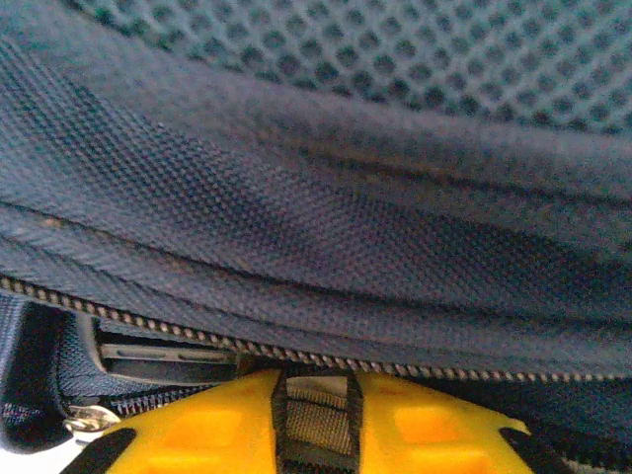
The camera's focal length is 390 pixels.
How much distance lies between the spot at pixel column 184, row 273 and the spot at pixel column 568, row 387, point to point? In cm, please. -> About 8.3 cm.
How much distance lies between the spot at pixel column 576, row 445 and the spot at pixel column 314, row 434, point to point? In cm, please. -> About 5.9 cm.
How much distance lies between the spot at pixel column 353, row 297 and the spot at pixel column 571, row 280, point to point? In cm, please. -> About 3.8 cm.
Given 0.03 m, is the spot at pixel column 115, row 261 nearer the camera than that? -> nope
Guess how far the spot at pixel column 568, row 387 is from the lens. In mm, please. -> About 83 mm.
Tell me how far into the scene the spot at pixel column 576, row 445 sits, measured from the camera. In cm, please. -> Looks like 8.4 cm.
